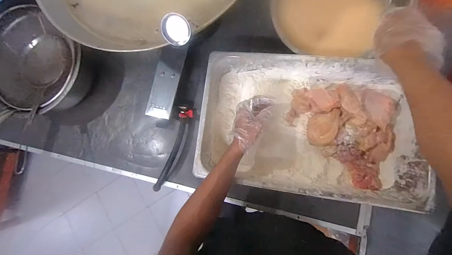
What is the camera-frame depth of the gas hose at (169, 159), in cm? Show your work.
Edges: (186, 118), (156, 191)
Physical size across the line of sight ≈ 24.9 cm
Size in the image = √((186 − 156)² + (191 − 118)²) = 79 px
Focal length ≈ 210 px
Distance from the camera = focal length × physical size / size in the image = 210 × 24.9 / 79 = 66.2 cm
